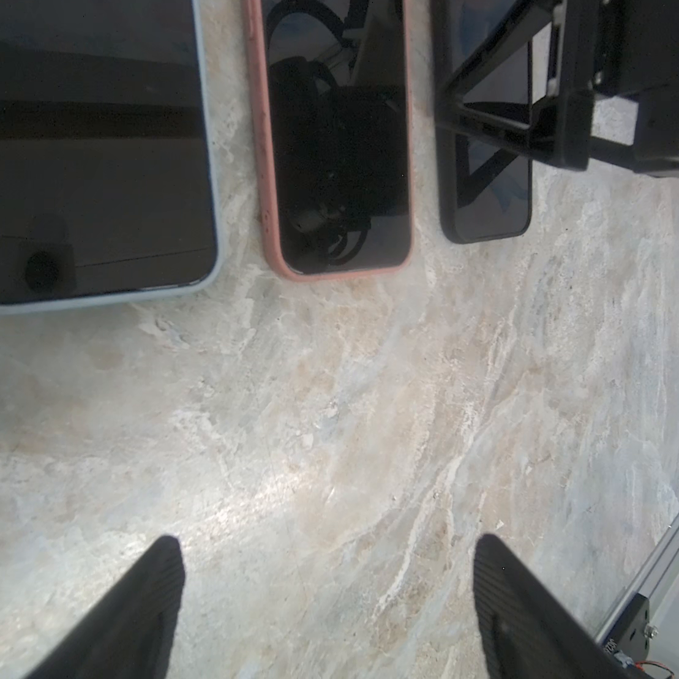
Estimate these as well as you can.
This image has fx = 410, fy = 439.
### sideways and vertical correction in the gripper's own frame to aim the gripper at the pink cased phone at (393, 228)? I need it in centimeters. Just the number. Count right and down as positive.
[3.2, -4.0]

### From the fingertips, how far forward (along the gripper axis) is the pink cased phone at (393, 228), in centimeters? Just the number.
12.0

